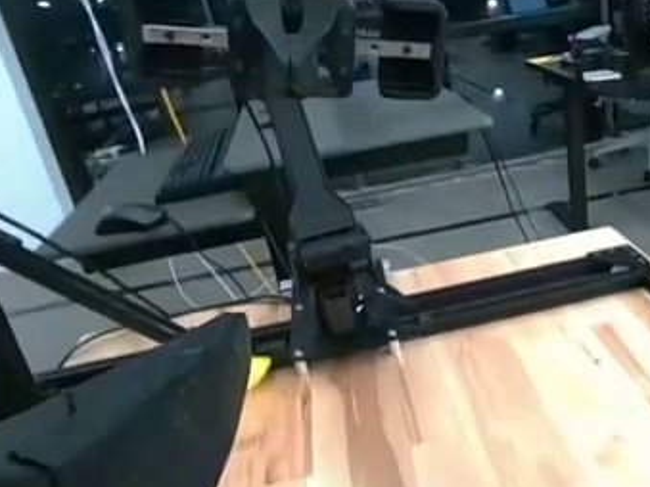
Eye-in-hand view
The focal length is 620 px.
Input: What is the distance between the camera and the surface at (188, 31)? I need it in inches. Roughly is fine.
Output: around 16in
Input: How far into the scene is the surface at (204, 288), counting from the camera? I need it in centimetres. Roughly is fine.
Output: around 264cm
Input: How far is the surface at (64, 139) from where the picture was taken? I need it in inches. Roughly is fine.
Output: around 144in
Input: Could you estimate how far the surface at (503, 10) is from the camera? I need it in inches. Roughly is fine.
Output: around 138in
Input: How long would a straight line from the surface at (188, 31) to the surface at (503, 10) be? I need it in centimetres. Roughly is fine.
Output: around 354cm
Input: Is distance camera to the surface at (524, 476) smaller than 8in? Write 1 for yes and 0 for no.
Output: 0
